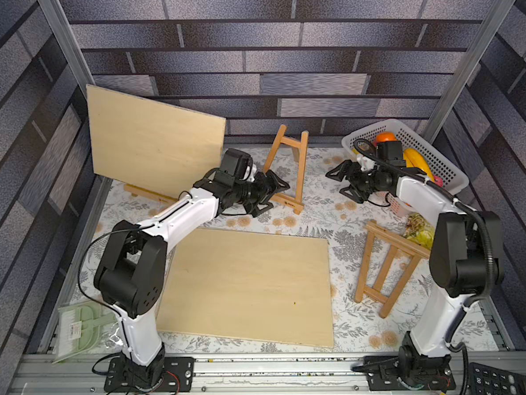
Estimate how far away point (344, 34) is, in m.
0.946
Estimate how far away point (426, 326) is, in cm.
62.5
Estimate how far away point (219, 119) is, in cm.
85.8
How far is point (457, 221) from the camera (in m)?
0.522
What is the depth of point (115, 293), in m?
0.500
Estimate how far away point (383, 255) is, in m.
0.954
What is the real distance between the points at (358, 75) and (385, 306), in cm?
70.3
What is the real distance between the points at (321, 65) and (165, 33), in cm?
48.8
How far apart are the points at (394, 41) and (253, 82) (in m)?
0.446
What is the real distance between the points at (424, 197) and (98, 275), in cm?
59.9
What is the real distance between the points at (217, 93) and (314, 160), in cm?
42.9
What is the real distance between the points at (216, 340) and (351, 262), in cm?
43.1
